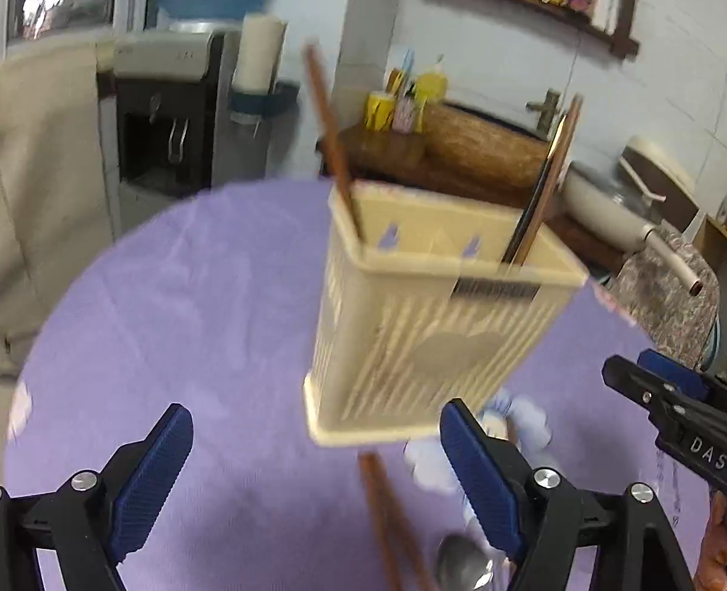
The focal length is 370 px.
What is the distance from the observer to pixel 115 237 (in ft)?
2.960

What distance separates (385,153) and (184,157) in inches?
18.65

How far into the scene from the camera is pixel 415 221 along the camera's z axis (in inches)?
8.56

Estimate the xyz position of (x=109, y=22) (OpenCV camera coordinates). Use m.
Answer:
(-0.619, -0.720, 0.578)

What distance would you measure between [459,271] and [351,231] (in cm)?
5.0

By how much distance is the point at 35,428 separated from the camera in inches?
6.88

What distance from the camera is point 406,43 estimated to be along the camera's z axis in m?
1.009

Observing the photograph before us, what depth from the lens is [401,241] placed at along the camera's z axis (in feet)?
0.731

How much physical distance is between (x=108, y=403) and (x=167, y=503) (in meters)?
0.092

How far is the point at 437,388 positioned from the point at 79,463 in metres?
0.245

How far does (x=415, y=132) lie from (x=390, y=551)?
110.8 centimetres

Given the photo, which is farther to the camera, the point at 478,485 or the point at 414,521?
the point at 414,521

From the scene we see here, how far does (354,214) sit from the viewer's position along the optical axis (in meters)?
0.189

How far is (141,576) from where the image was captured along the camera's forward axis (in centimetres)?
13.5

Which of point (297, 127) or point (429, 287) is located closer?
point (429, 287)

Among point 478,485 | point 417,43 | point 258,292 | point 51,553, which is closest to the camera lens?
point 478,485

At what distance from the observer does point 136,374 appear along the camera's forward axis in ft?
0.791

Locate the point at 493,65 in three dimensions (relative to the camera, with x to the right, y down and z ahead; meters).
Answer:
(0.438, -0.728, 0.961)

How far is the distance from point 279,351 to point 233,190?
0.960ft

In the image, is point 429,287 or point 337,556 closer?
point 429,287

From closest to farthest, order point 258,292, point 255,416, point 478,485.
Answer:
1. point 478,485
2. point 255,416
3. point 258,292

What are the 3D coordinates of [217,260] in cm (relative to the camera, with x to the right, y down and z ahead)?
(-15.2, -3.7, 36.5)

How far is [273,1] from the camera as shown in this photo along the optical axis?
702 millimetres
